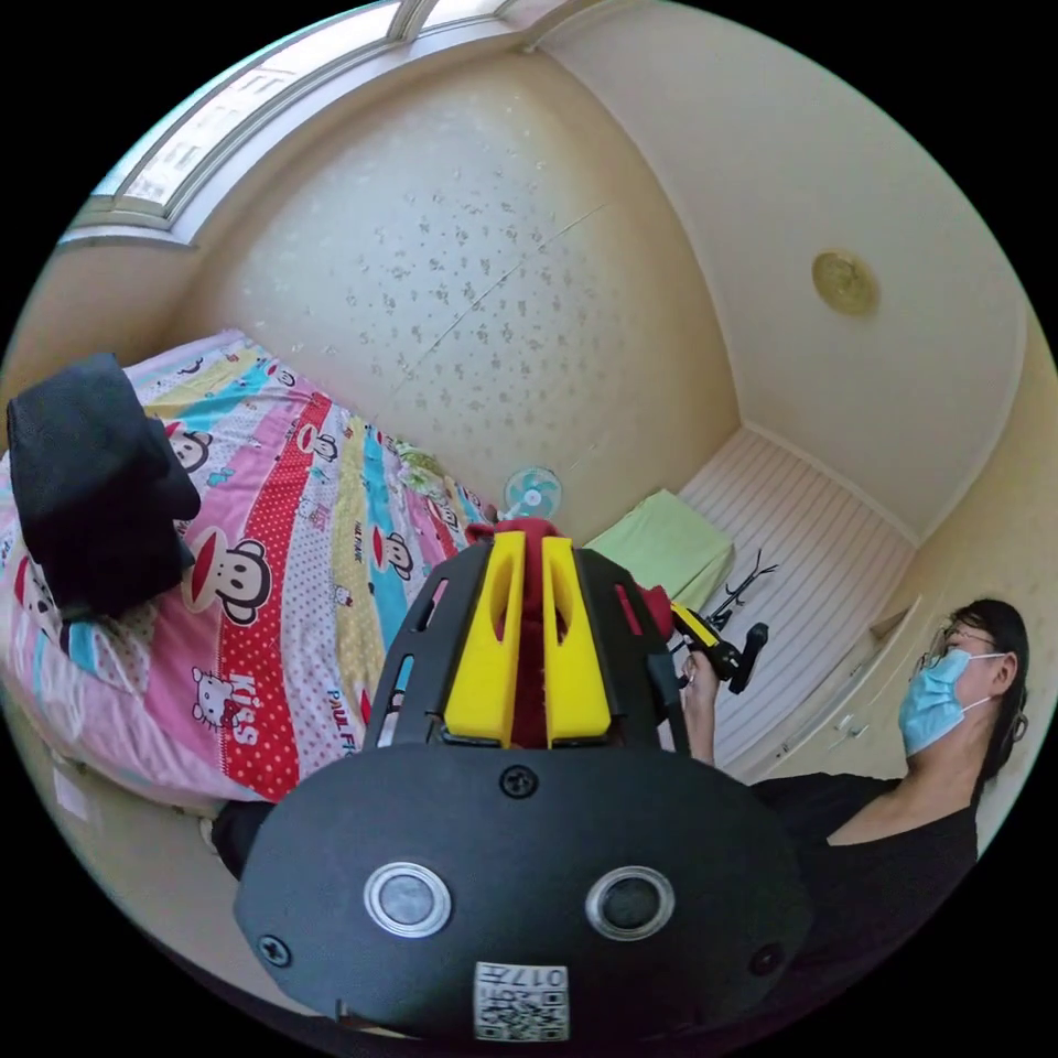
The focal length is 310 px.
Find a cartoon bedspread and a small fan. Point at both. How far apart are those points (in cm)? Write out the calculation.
Cartoon bedspread: at (310, 546), depth: about 54.9 cm
Small fan: at (535, 490), depth: about 172.7 cm
Difference across the image: about 55.1 cm
Depth difference = 172.7 - 54.9 = 117.8 cm
Distance = sqrt(difference across the image^2 + depth difference^2) = sqrt(55.1^2 + 117.8^2) = 130.0 cm
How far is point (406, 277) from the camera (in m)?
1.018
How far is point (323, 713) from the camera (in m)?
0.330
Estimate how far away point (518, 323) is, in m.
1.362
